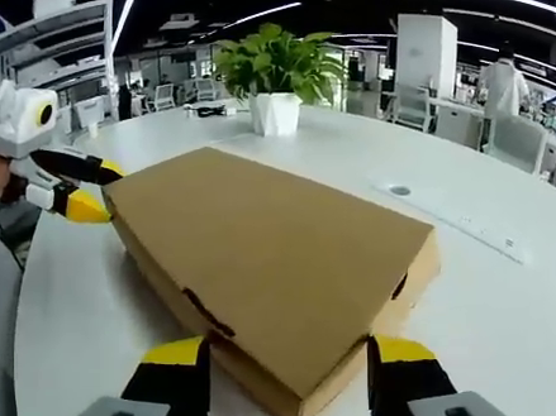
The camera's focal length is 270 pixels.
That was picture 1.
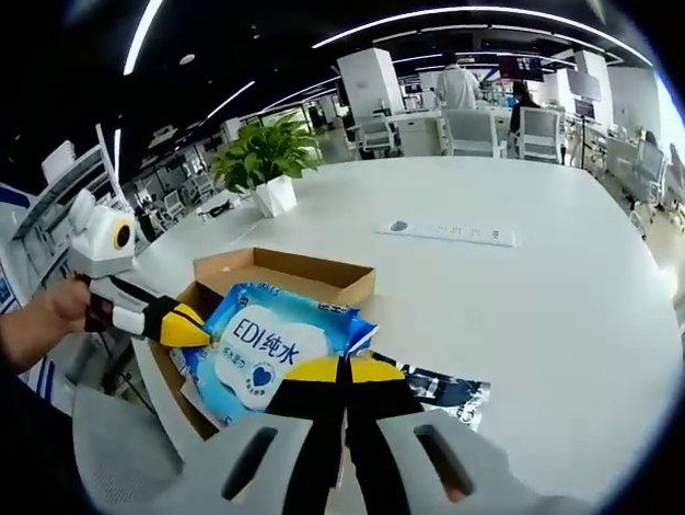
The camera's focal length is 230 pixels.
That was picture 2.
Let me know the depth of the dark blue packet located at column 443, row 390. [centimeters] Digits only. 21
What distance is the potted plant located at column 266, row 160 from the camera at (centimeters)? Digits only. 64
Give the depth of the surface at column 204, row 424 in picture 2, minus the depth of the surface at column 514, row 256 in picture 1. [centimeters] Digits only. -9
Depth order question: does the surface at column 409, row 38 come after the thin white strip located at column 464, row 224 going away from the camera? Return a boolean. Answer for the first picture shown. true
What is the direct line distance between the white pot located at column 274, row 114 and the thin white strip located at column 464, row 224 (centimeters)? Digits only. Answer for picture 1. 56
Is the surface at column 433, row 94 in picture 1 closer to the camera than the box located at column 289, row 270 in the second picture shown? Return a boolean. false
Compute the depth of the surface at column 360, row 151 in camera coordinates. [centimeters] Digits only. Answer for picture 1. 63
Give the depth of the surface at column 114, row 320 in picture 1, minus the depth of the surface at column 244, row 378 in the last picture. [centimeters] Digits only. 7
